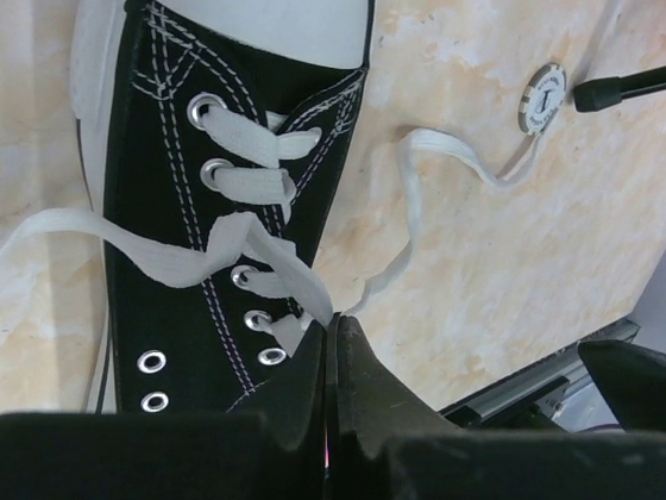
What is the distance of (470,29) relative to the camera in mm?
233

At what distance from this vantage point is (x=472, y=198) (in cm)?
30.0

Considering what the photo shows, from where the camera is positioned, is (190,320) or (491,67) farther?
(491,67)

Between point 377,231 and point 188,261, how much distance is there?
0.131m

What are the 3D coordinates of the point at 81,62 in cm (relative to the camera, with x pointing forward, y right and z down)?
(13.0, -6.3, -4.7)

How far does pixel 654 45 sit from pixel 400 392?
0.378 metres

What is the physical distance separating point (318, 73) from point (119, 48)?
0.053m

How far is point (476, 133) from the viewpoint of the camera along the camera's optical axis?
0.896ft

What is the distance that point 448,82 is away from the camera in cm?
24.0

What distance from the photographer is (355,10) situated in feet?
0.483

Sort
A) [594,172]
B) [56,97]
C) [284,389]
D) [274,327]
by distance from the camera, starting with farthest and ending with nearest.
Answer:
[594,172] → [274,327] → [56,97] → [284,389]

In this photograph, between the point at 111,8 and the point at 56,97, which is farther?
the point at 56,97

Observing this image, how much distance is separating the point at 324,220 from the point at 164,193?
6.6 centimetres

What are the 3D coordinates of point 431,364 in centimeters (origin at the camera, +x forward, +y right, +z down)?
(36.9, 7.1, 8.3)

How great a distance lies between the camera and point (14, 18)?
0.421 ft

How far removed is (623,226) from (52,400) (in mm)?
496

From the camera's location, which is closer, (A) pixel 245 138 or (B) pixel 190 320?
(A) pixel 245 138

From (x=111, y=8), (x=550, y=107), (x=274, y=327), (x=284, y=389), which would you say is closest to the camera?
(x=284, y=389)

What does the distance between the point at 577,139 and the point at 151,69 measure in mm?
309

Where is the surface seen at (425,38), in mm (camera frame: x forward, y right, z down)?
(218, 39, -89)

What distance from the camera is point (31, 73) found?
0.136 m

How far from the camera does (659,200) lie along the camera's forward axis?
52.6 cm

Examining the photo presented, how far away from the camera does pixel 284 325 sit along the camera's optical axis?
17.1cm
